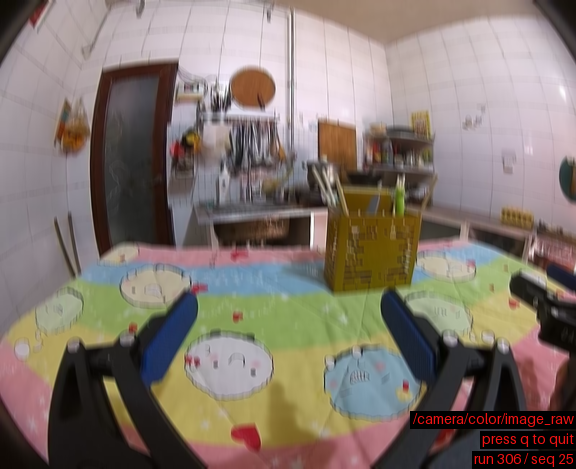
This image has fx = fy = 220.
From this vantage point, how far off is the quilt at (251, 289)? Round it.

About 0.35 metres from the camera.

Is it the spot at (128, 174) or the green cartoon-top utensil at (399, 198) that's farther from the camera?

It would be the spot at (128, 174).

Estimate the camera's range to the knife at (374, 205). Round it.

Somewhere near 0.36 metres.

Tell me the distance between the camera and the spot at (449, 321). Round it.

0.23 metres from the camera.

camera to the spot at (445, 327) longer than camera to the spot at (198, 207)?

no

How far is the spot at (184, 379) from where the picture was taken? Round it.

Looks like 0.16 metres.

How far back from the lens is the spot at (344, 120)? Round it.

Roughly 1.89 metres.

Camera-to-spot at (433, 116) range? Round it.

It's 1.68 metres away.

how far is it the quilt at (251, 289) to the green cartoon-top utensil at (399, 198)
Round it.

Roughly 0.31 metres.

